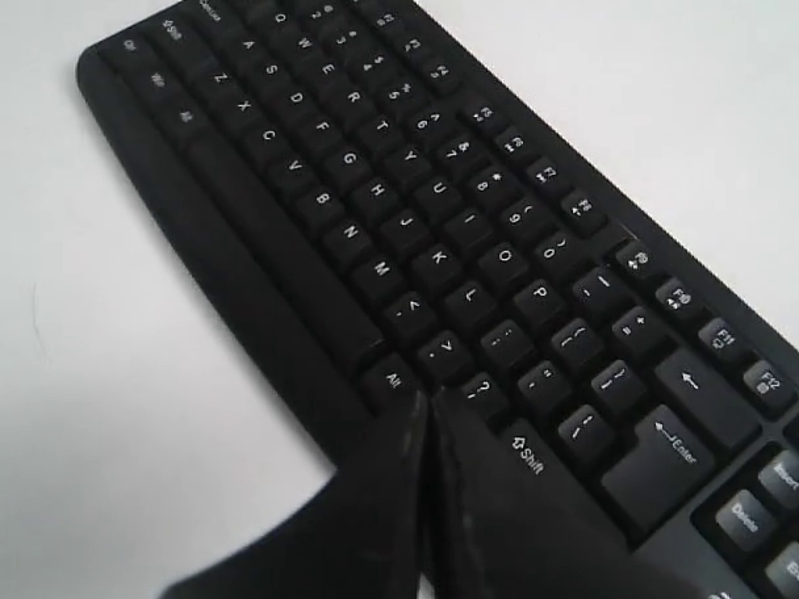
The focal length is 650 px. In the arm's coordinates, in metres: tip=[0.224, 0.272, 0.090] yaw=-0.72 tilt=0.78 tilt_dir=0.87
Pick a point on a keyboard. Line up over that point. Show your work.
Keyboard: pixel (389, 230)
Spot straight below the gripper: (421, 514)
Error right in the picture ≈ -0.013 m
Error up in the picture ≈ 0.099 m
Picture right, in the arm's axes = (cos(yaw), sin(yaw)) = (cos(-0.72), sin(-0.72)) = (0.752, -0.659)
Picture up, in the arm's axes = (-sin(yaw), cos(yaw)) = (0.659, 0.752)
Move = error right × picture right + error up × picture up = -0.013 × (0.752, -0.659) + 0.099 × (0.659, 0.752) = (0.055, 0.083) m
New position = tip + move = (0.224, 0.272) + (0.055, 0.083) = (0.279, 0.355) m
Distance to move = √(0.055² + 0.083²) = 0.100 m
Lined up already (within 0.02 m)? 0.100 ≥ 0.02, so no
